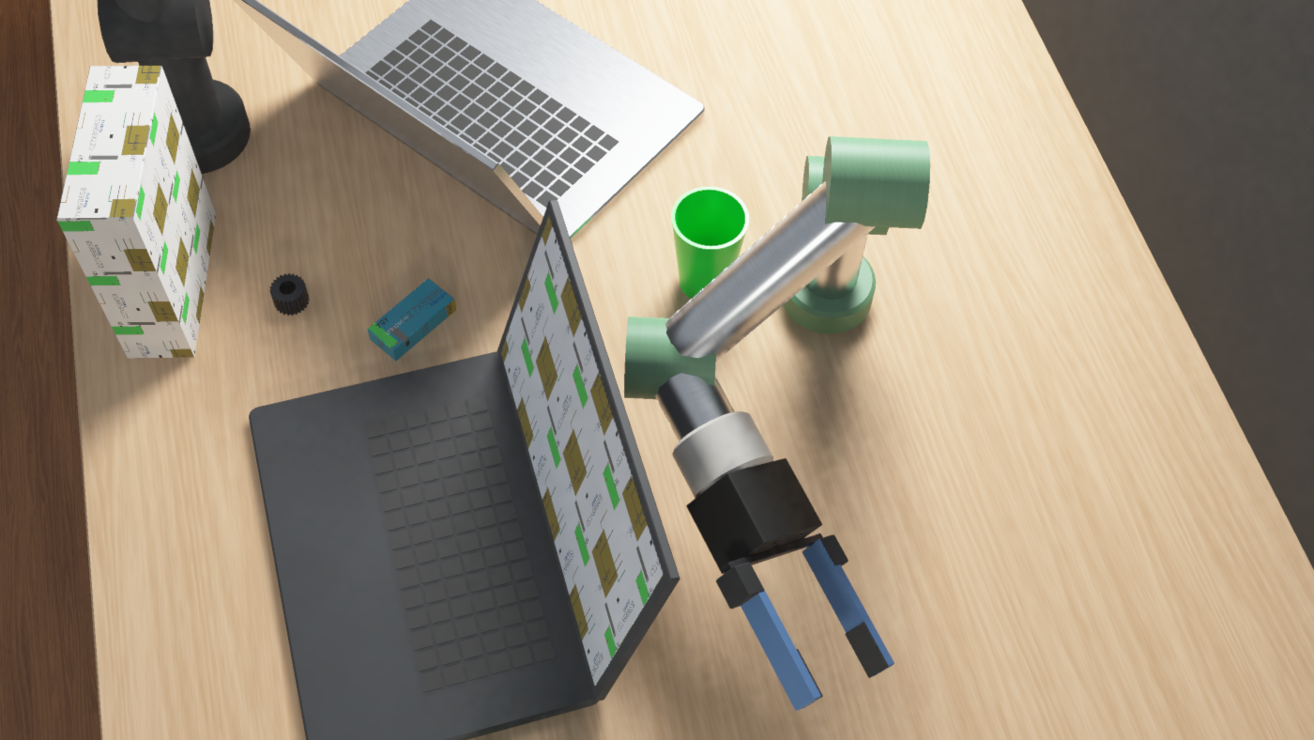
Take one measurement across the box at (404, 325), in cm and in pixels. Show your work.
Real span: about 8.3 cm
Edge pixels: (379, 347), (445, 291)
Span in the image = sqrt((445 - 379)^2 + (347 - 291)^2) = 87 px
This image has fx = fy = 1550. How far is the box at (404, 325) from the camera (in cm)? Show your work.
Depth = focal length * real span / span in the image = 1550 * 8.3 / 87 = 147.9 cm
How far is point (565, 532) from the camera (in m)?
1.309
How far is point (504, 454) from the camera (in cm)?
139.2
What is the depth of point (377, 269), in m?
1.509
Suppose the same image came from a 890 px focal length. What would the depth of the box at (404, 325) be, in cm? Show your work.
Depth = focal length * real span / span in the image = 890 * 8.3 / 87 = 84.9 cm
